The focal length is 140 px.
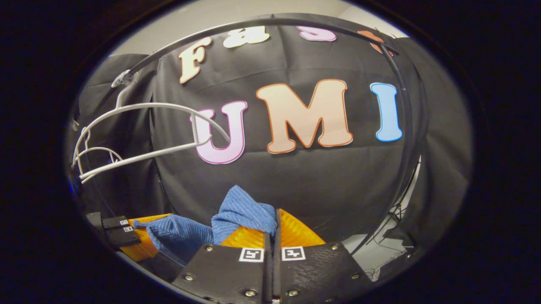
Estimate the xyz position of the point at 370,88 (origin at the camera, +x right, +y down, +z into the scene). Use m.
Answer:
(0.408, -0.314, 0.381)

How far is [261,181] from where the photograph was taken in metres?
0.575

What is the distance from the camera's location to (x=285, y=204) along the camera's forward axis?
57.9 centimetres

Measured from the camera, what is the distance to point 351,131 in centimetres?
46.0

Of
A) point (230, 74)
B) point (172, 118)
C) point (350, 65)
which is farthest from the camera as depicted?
point (172, 118)

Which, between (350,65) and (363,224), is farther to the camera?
(363,224)

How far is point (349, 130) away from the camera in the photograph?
46.1 centimetres

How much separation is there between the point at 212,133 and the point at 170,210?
0.662m

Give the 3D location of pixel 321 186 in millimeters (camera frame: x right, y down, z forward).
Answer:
(210, 150, 535)

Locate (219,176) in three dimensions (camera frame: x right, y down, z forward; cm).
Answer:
(-24.5, 11.4, 59.5)

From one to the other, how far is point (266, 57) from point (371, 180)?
2.564 feet

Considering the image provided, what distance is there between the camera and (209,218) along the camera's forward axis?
0.655 m

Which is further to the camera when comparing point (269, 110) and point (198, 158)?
point (198, 158)

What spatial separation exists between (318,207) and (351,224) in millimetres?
295

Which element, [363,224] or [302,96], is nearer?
[302,96]

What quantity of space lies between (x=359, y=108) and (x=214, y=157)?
66.9 centimetres

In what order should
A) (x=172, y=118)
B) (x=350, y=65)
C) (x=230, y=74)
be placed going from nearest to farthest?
1. (x=350, y=65)
2. (x=230, y=74)
3. (x=172, y=118)

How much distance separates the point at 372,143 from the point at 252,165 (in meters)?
0.526

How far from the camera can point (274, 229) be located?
0.096m

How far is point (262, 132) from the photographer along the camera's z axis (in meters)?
0.532

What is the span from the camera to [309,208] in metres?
0.563

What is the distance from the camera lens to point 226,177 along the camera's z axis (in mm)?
592

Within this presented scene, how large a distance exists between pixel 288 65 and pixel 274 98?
0.186m
